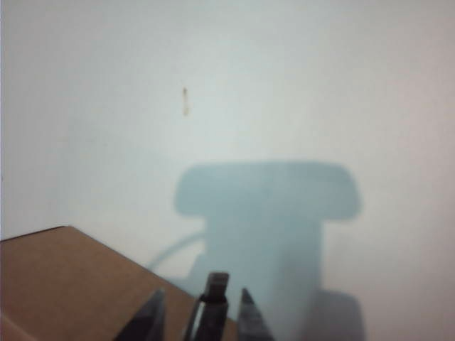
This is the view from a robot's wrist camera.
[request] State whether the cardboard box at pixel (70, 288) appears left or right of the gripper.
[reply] left
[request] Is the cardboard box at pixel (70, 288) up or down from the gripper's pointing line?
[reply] down
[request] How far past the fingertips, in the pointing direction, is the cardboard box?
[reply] roughly 3.1 centimetres
